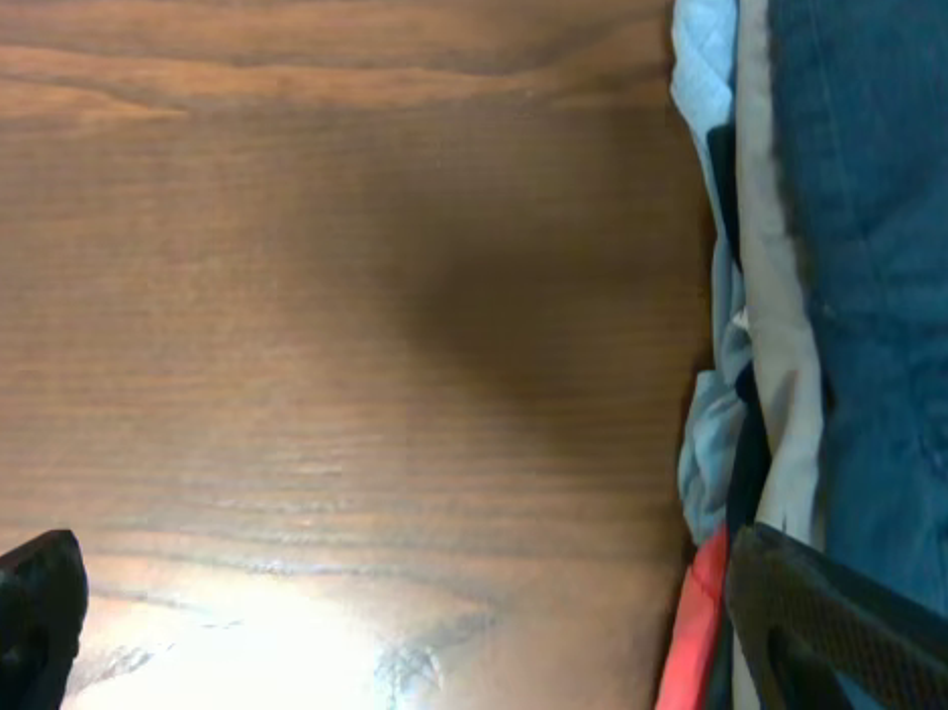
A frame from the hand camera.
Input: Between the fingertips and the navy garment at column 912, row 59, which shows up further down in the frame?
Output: the fingertips
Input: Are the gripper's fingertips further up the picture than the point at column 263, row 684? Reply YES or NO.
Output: YES
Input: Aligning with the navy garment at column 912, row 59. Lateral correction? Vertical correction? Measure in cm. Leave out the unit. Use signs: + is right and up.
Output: 16.0, 6.7
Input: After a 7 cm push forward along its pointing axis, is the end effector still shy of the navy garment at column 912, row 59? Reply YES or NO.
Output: YES
